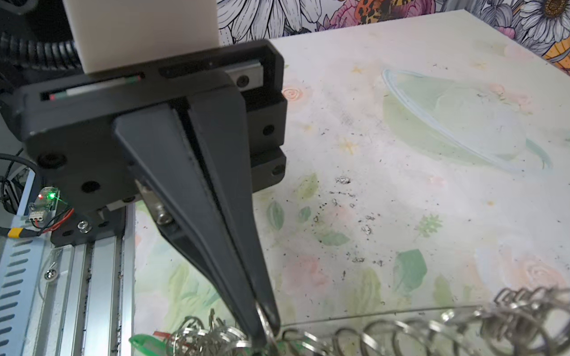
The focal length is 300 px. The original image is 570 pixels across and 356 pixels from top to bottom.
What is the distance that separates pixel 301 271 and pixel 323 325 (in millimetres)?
52

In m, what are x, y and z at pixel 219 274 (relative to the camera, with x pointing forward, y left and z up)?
(0.093, 0.020, -0.029)

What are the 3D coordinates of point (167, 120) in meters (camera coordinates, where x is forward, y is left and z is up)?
(0.104, 0.040, 0.018)

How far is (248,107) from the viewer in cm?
14.1

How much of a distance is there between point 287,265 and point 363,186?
0.443ft

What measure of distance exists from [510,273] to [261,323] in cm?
30.8

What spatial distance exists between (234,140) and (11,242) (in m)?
0.352

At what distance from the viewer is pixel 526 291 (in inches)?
10.42

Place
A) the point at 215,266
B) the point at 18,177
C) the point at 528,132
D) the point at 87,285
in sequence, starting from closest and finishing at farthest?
the point at 215,266 < the point at 87,285 < the point at 18,177 < the point at 528,132

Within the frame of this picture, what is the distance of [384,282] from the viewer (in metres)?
0.285

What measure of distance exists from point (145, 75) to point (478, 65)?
599 millimetres

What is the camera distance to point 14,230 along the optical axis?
1.041 feet

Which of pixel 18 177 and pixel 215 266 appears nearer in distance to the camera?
pixel 215 266

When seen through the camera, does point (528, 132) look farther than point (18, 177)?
Yes

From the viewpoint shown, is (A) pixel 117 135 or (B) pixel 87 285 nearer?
(A) pixel 117 135

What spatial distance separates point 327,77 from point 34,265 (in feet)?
1.503

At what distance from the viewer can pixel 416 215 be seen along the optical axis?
33.6cm

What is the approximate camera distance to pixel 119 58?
11.6 centimetres

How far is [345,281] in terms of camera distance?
287 millimetres

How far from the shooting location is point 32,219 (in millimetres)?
325

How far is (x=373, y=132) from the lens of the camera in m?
0.428

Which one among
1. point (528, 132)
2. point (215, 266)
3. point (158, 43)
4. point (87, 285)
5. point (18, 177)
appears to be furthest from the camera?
point (528, 132)

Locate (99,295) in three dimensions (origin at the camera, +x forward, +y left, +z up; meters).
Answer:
(0.284, 0.177, -0.106)
